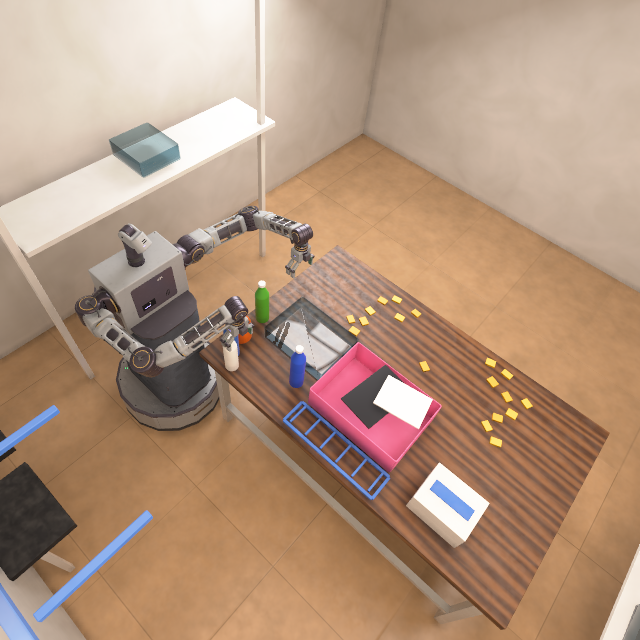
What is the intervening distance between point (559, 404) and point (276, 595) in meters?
1.694

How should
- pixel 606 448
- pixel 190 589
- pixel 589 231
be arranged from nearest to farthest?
pixel 190 589, pixel 606 448, pixel 589 231

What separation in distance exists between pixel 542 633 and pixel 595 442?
103.8 cm

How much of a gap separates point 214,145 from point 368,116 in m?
2.475

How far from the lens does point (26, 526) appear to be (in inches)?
80.74

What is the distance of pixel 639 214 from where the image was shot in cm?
353.2

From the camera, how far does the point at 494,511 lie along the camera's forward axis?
2007 millimetres

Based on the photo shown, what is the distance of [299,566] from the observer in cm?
249.6

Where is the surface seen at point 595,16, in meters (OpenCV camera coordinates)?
(1.737, -1.914, 3.025)

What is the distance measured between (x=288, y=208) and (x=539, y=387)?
253.1cm

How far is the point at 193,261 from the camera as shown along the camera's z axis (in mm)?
2207

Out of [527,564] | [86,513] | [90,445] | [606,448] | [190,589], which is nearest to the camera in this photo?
[527,564]

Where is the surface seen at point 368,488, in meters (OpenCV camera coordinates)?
(0.204, 0.708, 2.016)

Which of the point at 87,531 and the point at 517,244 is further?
the point at 517,244

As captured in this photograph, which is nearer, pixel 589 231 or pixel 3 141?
pixel 3 141

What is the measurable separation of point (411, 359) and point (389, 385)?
0.336 m

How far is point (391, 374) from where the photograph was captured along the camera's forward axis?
2.178 meters

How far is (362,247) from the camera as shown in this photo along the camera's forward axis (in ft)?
12.776

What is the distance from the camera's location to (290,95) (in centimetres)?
365.9

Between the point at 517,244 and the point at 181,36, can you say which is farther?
the point at 517,244

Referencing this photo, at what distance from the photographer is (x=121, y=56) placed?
2.476m

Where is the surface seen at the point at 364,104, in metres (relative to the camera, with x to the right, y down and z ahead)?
(0.421, -2.040, 4.540)

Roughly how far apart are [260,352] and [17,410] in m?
1.625
